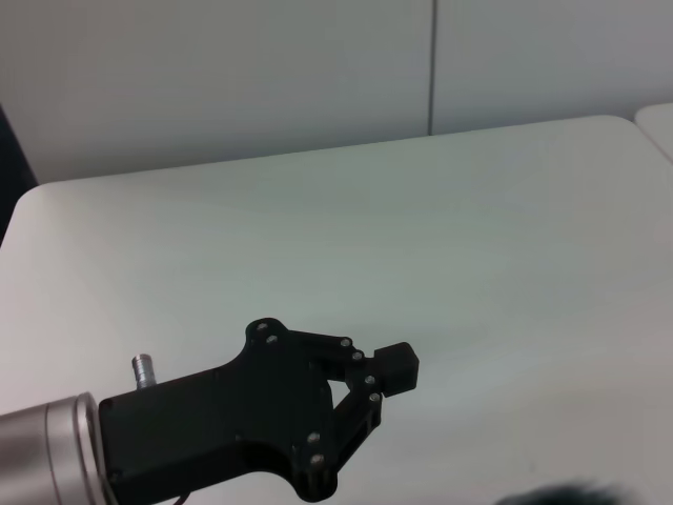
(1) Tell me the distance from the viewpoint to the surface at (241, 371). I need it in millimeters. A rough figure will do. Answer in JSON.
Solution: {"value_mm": 246}
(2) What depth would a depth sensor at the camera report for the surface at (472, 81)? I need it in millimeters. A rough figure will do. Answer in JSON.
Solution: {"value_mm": 605}
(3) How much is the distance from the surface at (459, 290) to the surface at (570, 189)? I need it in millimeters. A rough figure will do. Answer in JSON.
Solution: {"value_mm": 158}
